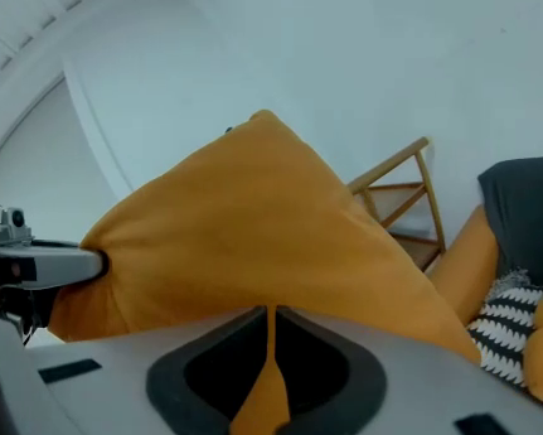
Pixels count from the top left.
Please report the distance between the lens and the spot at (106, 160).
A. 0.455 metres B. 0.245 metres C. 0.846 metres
C. 0.846 metres
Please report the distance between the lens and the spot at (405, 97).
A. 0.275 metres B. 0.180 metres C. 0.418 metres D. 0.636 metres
C. 0.418 metres
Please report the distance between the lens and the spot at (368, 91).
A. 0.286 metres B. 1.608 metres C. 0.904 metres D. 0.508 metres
D. 0.508 metres
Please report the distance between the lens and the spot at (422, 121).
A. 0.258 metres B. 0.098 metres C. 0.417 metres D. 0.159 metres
C. 0.417 metres
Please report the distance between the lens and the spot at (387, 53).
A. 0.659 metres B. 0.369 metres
B. 0.369 metres
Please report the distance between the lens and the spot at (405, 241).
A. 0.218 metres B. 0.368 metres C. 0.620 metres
C. 0.620 metres
